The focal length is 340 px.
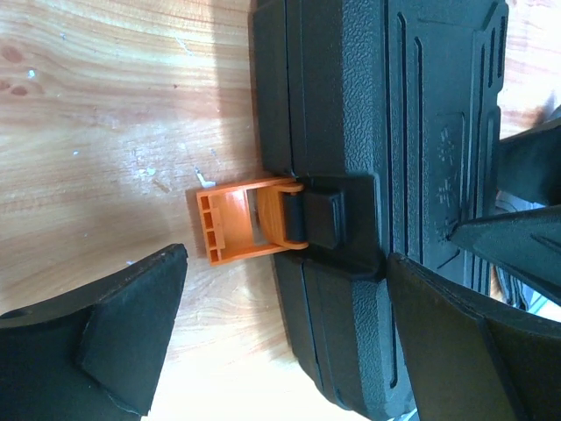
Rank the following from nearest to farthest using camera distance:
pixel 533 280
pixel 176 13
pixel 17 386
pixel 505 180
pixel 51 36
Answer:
pixel 17 386 → pixel 51 36 → pixel 176 13 → pixel 533 280 → pixel 505 180

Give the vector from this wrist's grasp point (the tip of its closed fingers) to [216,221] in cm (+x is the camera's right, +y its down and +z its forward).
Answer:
(-3.1, -1.5, 0.8)

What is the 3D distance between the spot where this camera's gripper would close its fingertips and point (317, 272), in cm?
2.0

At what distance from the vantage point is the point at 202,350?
175 mm

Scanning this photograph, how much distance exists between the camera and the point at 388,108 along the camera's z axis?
0.137 metres

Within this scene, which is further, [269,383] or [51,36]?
[269,383]

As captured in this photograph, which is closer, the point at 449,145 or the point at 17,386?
the point at 17,386

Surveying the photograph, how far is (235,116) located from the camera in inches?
6.50

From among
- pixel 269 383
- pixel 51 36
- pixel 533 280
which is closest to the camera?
pixel 51 36

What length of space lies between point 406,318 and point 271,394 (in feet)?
0.422

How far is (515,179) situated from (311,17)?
191 mm

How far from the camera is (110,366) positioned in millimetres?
88

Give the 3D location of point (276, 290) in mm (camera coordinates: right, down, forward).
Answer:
(-5, 45, 200)

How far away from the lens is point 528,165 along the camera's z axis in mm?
228

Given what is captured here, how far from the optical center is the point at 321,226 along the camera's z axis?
15.2 centimetres

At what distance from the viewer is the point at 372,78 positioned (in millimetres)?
127

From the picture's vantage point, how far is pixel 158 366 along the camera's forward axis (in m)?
0.120

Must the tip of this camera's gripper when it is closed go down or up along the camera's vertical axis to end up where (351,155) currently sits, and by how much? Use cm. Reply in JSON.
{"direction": "up", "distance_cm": 4.1}

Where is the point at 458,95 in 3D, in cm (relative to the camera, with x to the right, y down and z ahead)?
(8.5, -5.8, 16.7)

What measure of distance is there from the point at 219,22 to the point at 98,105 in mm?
66

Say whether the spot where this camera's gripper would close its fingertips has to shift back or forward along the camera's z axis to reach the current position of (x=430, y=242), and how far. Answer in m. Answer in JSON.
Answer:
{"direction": "forward", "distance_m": 0.021}

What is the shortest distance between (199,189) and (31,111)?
0.068 meters

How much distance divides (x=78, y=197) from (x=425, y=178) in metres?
0.147

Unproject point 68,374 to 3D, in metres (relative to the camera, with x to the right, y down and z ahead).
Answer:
(-0.046, 0.034, 0.071)

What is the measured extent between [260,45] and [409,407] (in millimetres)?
202

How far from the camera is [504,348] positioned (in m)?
0.066
